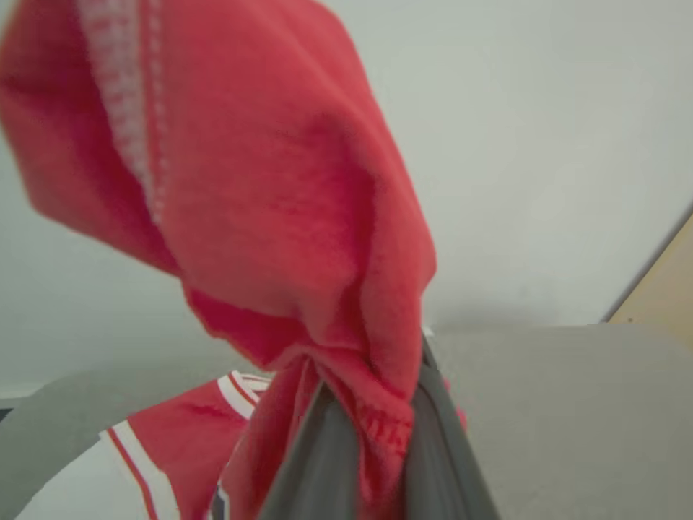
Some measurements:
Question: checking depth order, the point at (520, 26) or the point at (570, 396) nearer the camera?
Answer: Closer: the point at (570, 396)

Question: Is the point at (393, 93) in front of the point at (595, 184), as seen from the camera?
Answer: Yes.

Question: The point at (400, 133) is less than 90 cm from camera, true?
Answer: Yes.

